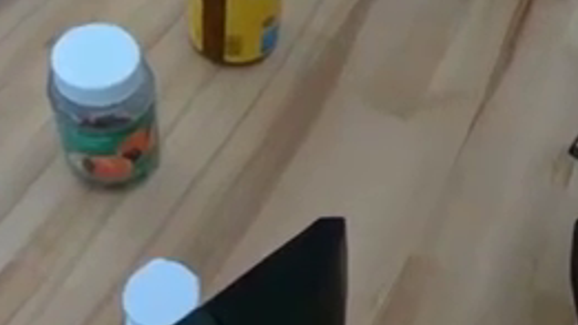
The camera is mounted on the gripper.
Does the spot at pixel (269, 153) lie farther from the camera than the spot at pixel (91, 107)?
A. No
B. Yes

B. Yes

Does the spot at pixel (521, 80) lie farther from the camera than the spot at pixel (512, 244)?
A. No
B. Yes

B. Yes

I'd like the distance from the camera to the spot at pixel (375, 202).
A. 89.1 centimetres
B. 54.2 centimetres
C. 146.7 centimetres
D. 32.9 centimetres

B. 54.2 centimetres

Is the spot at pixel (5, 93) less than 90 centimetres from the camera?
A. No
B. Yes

B. Yes

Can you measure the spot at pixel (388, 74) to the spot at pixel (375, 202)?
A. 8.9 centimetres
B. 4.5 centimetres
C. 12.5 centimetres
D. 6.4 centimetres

C. 12.5 centimetres

